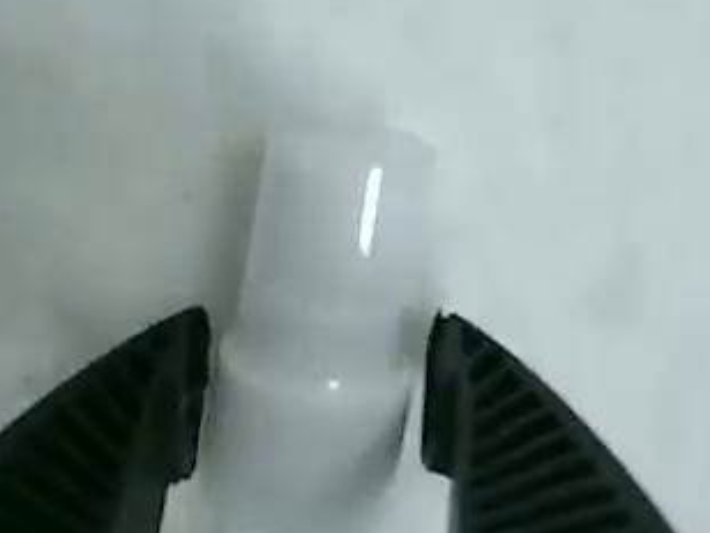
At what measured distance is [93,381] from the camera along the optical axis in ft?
0.391

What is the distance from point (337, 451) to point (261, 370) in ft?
0.045

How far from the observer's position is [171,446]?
0.402 ft

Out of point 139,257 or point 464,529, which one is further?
point 139,257

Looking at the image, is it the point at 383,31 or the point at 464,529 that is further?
the point at 383,31

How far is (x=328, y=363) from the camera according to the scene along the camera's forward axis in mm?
128

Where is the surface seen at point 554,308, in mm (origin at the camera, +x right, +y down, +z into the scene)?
(29, 6, 153)

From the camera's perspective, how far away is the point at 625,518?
102 mm

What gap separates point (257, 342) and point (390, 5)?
0.047 m

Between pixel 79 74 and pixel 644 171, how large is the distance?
0.078 metres

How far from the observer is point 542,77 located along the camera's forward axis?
14.1 centimetres

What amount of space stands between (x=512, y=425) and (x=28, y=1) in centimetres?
7.9

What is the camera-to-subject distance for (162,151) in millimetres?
138

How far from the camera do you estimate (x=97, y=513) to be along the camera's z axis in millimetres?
100

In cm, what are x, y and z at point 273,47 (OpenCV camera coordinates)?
(-1.1, -2.9, 13.5)

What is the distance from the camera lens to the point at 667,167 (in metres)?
0.147

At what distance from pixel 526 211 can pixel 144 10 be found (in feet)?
0.194

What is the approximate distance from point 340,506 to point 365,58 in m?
0.058

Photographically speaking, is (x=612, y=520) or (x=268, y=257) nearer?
(x=612, y=520)

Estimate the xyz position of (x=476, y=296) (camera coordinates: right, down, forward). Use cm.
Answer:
(1.7, 0.4, 15.1)

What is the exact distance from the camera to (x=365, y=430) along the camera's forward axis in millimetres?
129
